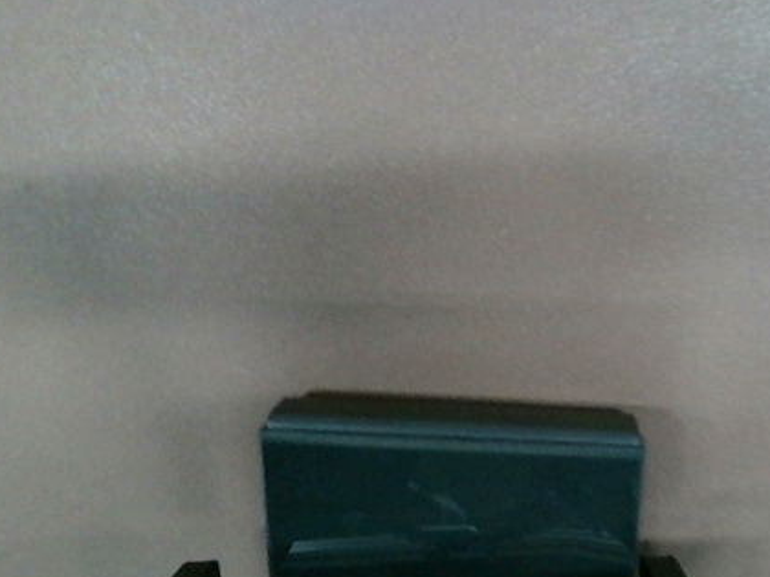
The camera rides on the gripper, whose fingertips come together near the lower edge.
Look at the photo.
Q1. how far from the phone at (453, 576) are the gripper tips right now
A1. 3.7 cm.

